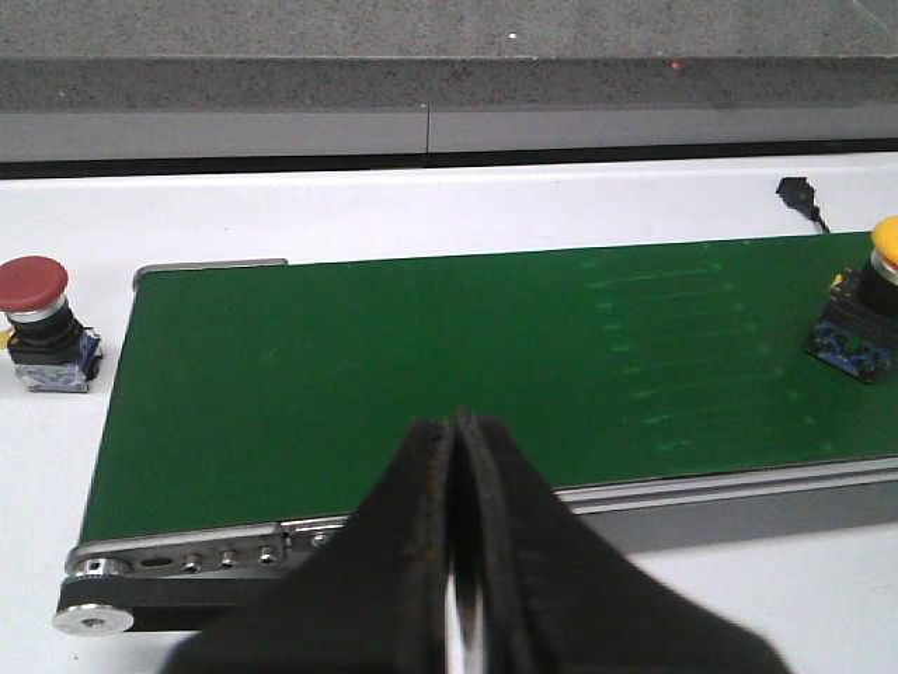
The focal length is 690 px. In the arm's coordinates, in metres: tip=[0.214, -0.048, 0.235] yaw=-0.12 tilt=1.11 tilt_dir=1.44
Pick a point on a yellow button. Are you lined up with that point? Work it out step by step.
Yellow button: pixel (863, 316)
Spot straight below the gripper: below the picture
Error right in the picture ≈ 0.205 m
Error up in the picture ≈ 0.171 m
Picture right, in the arm's axes = (cos(yaw), sin(yaw)) = (cos(-0.12), sin(-0.12)) = (0.993, -0.120)
Picture up, in the arm's axes = (-sin(yaw), cos(yaw)) = (0.120, 0.993)
Move = error right × picture right + error up × picture up = 0.205 × (0.993, -0.120) + 0.171 × (0.120, 0.993) = (0.224, 0.145) m
Goal = tip + move = (0.214, -0.048) + (0.224, 0.145) = (0.438, 0.097) m
Distance to move = √(0.224² + 0.145²) = 0.267 m
Lined up (within 0.02 m)? 0.267 ≥ 0.02, so no
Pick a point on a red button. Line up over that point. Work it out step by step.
Red button: pixel (42, 316)
Spot straight below the gripper: below the picture
Error right in the picture ≈ -0.196 m
Error up in the picture ≈ 0.182 m
Picture right, in the arm's axes = (cos(yaw), sin(yaw)) = (cos(-0.12), sin(-0.12)) = (0.993, -0.120)
Picture up, in the arm's axes = (-sin(yaw), cos(yaw)) = (0.120, 0.993)
Move = error right × picture right + error up × picture up = -0.196 × (0.993, -0.120) + 0.182 × (0.120, 0.993) = (-0.173, 0.204) m
Goal = tip + move = (0.214, -0.048) + (-0.173, 0.204) = (0.041, 0.156) m
Distance to move = √((-0.173)² + 0.204²) = 0.267 m
Lined up already (within 0.02 m)? 0.267 ≥ 0.02, so no
